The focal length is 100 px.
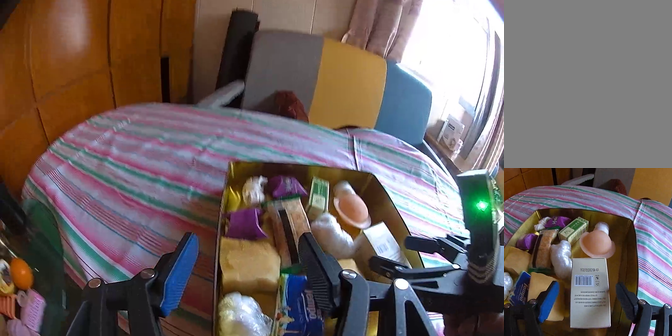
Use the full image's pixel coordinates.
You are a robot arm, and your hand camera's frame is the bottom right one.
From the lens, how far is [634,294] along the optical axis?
7.8 cm

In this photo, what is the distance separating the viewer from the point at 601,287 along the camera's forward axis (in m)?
0.12

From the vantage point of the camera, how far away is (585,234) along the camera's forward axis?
19.8cm

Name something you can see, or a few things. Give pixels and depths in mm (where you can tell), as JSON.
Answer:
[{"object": "yellow sponge block", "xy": [544, 287], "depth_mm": 123}, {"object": "chair", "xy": [635, 169]}, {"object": "beige carton", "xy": [590, 292], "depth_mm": 111}, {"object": "gold tray", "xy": [632, 256], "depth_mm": 167}, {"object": "blue tissue pack", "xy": [521, 291], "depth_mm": 133}, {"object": "green box", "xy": [573, 230], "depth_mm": 201}]

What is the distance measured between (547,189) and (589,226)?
0.46 metres

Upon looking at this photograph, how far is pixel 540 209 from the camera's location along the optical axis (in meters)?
0.24

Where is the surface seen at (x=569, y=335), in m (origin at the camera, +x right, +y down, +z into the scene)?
(-0.033, 0.148, 0.122)

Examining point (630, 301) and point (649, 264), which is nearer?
point (630, 301)

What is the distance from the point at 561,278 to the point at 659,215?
42.7cm

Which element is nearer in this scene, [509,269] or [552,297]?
[552,297]

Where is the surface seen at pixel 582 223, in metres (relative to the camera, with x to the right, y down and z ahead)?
(-0.012, -0.066, 0.215)

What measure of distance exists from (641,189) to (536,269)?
0.93 m

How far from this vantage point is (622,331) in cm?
10.1

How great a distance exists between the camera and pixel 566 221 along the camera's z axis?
226mm

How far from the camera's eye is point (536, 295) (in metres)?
0.11

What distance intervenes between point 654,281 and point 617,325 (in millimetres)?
127

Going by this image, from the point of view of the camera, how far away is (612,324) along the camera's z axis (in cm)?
13.2

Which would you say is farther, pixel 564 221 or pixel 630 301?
pixel 564 221
